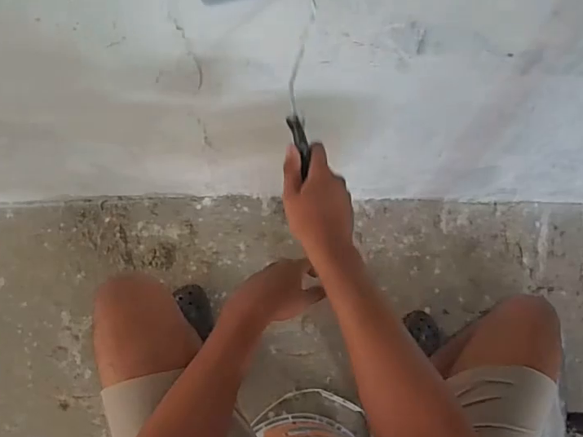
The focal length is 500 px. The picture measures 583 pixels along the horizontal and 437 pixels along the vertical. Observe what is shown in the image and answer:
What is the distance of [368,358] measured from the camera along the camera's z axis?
1.588 feet

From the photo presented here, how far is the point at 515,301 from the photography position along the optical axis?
2.041 feet

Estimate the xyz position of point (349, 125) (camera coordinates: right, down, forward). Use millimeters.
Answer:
(104, -164, 872)

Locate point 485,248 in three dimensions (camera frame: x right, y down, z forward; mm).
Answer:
(483, 68, 1175)

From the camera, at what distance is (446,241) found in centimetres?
118.0

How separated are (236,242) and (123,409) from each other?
632mm

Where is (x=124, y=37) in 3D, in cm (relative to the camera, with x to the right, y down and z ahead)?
(-21.5, -24.4, 60.9)

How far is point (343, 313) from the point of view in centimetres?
51.7

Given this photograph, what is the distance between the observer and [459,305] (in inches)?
44.35

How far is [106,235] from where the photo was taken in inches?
43.27

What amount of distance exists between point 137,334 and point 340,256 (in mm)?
234

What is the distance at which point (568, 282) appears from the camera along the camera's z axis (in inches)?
45.75

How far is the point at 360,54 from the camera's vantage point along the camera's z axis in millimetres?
681

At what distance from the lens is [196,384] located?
1.498 feet
